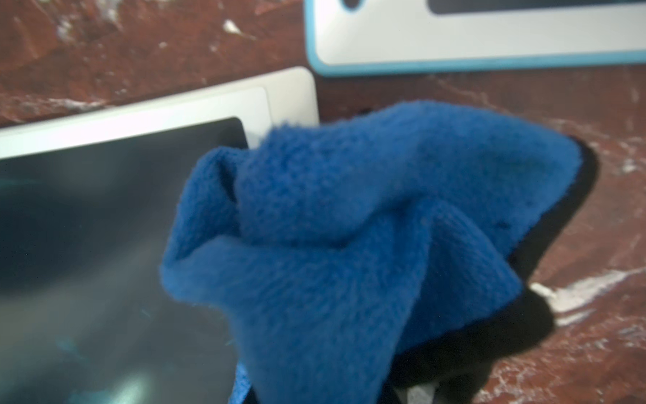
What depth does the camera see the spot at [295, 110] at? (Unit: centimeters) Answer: Around 7.2cm.
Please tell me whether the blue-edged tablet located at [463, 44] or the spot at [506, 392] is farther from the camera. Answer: the spot at [506, 392]
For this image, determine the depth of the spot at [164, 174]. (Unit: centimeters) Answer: Approximately 7.9cm.
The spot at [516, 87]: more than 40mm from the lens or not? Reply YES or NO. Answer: YES.
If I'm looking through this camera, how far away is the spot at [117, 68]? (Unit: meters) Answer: The camera is 0.072m from the spot at [117, 68].
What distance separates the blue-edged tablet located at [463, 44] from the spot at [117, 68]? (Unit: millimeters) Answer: approx 98mm
